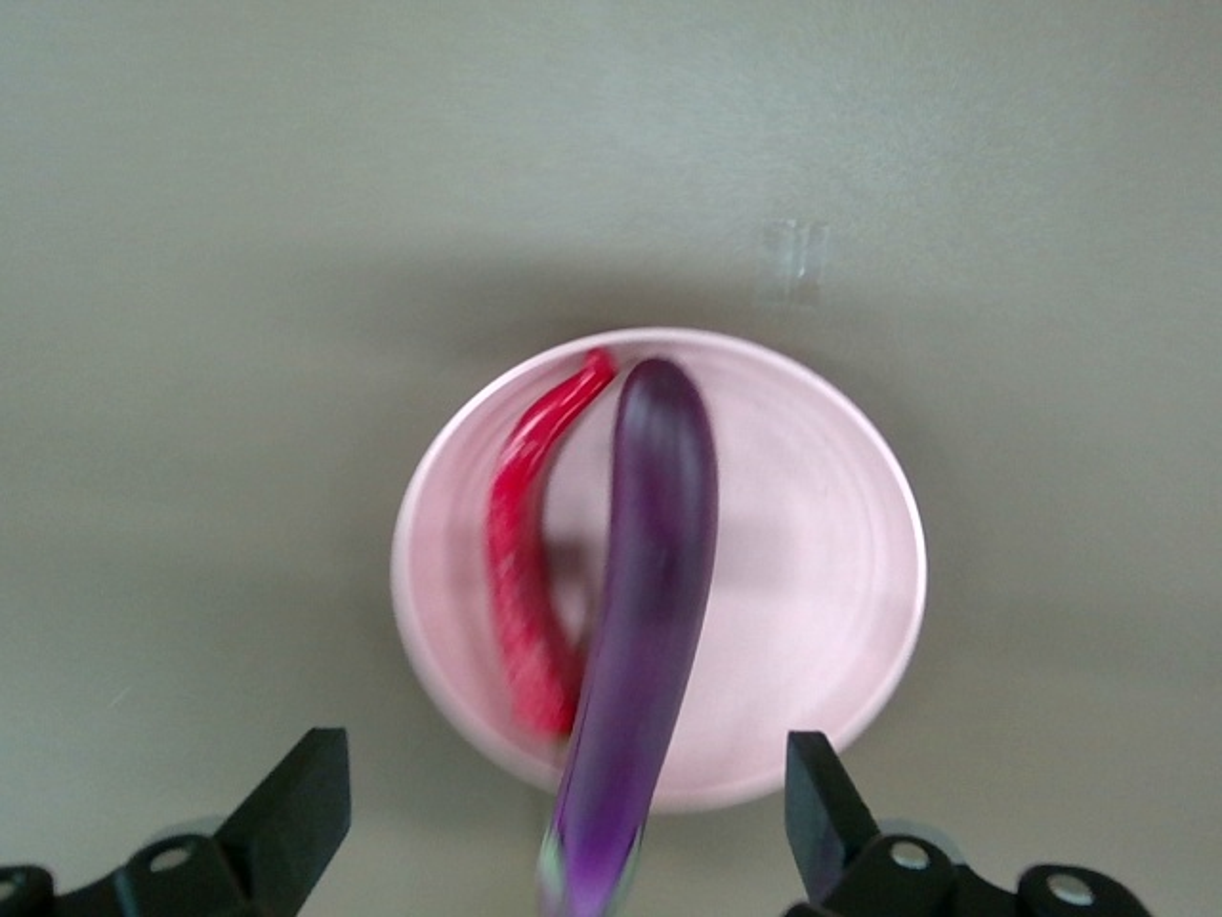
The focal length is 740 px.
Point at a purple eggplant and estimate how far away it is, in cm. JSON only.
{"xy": [663, 463], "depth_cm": 25.4}
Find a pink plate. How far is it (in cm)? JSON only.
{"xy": [816, 602], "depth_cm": 29.8}
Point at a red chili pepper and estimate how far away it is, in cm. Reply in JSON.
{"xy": [541, 658], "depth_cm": 29.7}
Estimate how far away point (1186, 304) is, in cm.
26.0
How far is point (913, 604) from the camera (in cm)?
27.6
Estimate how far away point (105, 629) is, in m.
0.33
